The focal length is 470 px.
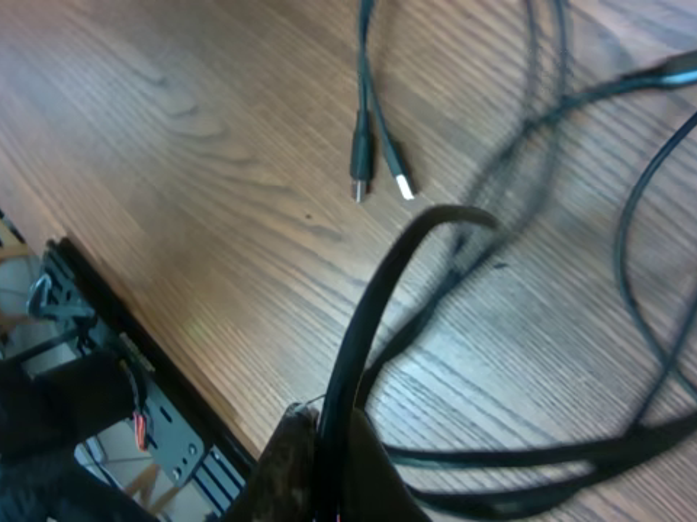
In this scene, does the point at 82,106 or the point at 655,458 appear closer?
the point at 655,458

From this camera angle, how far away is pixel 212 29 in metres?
0.305

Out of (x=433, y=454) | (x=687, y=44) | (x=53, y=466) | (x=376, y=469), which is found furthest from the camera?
(x=53, y=466)

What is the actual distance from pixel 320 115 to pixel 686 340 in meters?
0.216

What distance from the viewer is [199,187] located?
0.342 m

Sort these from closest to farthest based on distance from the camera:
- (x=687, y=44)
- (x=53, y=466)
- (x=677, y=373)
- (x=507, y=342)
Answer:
(x=687, y=44) → (x=677, y=373) → (x=507, y=342) → (x=53, y=466)

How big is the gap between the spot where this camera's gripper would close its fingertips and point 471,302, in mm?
175

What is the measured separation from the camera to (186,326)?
0.386 metres

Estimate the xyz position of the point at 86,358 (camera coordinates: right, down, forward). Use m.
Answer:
(-0.212, 0.079, 0.374)

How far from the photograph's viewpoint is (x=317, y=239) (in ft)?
0.977

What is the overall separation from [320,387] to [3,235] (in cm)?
200.9

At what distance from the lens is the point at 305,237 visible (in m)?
0.302

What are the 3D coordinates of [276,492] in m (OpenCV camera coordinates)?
(-0.009, 0.030, 0.061)

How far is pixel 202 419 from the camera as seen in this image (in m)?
0.382

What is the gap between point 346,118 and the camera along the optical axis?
0.269 metres

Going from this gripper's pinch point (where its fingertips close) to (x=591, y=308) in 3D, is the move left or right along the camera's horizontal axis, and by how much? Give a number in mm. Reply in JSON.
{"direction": "right", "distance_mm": 118}

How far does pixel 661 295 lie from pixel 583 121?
3.32 inches

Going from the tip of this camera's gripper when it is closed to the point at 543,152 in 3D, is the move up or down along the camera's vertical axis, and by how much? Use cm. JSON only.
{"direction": "up", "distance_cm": 8.5}

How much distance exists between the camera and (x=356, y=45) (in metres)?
0.257

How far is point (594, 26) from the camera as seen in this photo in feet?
0.658

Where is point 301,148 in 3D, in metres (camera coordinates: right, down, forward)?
(-0.029, -0.069, 0.289)

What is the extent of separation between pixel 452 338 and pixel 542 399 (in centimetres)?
5.5

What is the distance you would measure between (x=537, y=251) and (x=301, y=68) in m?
0.169

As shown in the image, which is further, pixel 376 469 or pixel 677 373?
pixel 677 373

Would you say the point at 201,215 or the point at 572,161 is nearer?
the point at 572,161

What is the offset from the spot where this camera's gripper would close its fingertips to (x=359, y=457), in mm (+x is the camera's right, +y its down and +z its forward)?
(4, -5, -24)

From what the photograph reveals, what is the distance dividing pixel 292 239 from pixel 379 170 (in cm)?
7.8
